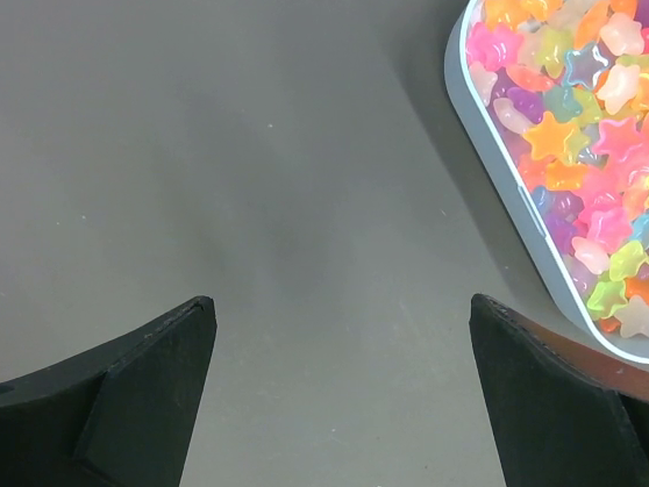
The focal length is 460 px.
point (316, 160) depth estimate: 0.233 metres
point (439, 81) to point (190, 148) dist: 0.130 metres
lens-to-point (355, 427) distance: 0.255 metres
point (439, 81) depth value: 0.224 metres
